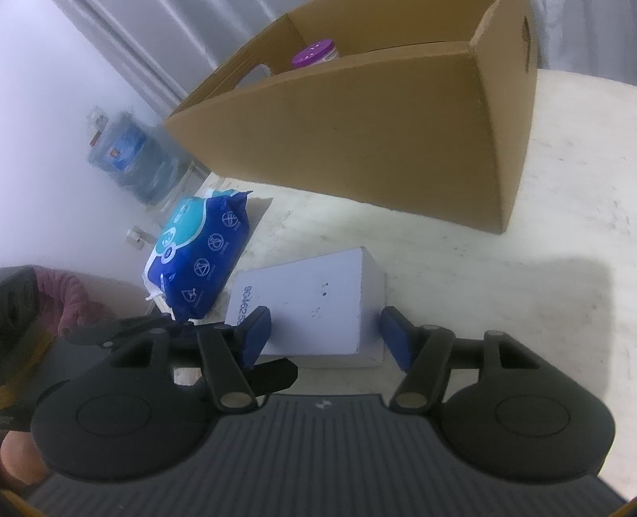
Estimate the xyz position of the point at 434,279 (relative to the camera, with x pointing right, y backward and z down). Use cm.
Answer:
(7.1, -17.8, 2.2)

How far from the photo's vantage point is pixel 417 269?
0.617 ft

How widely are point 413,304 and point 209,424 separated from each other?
0.498 feet

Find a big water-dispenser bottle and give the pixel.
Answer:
[127,159]

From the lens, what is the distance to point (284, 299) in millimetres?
150

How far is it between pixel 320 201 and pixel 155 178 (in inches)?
43.10

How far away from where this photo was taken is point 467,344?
0.081m

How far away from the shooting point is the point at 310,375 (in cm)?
18.4

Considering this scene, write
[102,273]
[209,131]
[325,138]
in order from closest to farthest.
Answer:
[325,138]
[209,131]
[102,273]

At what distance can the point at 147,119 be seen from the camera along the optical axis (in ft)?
3.603

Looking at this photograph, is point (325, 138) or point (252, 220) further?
point (252, 220)

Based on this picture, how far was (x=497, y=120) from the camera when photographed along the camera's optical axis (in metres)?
0.107

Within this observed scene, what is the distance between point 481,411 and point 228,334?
83mm

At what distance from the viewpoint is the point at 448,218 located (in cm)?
18.8

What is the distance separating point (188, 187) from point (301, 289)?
123.2 cm

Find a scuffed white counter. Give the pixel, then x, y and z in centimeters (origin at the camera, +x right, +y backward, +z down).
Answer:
[557, 167], at (17.3, -16.1, -5.6)

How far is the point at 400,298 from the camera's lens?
0.184m

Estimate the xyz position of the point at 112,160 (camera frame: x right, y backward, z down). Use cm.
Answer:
(-83.4, -93.1, -33.5)

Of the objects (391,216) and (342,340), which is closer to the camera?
(342,340)
